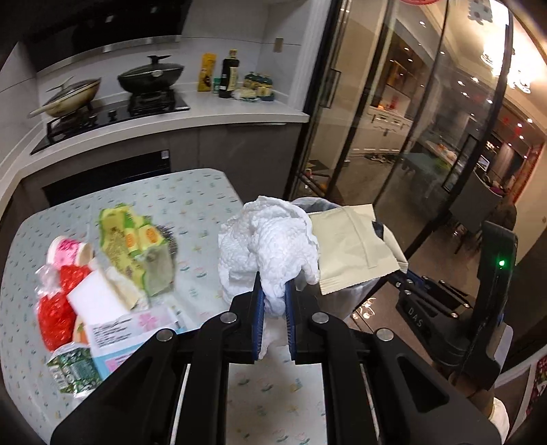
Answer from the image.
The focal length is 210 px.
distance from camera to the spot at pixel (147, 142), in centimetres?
It's roughly 61.9 cm from the lens.
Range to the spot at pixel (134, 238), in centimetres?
Roughly 23.3 cm.
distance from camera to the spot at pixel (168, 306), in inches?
Maybe 10.1 in.
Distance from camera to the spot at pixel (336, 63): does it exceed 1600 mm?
No.
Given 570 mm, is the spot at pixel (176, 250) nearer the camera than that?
Yes.
